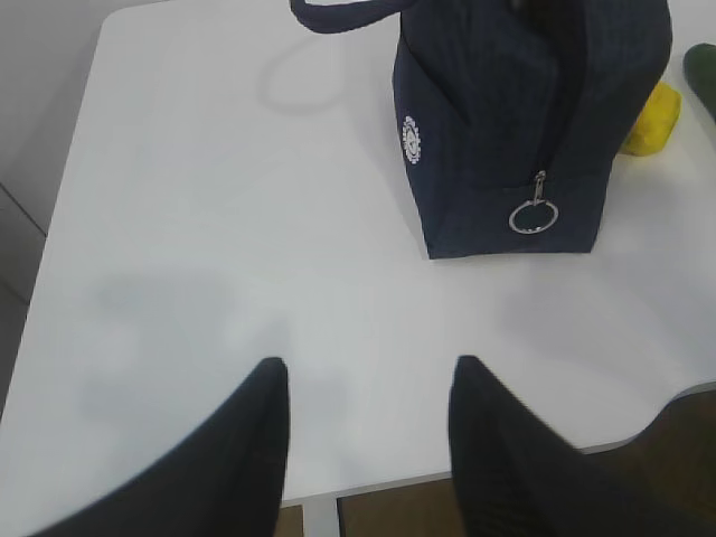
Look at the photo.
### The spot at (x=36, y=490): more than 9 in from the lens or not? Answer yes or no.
yes

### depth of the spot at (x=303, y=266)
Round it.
42 cm

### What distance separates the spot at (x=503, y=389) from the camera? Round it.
10 cm

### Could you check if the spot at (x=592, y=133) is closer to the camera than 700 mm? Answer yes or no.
yes

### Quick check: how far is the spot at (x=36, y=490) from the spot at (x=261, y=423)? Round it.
33 cm

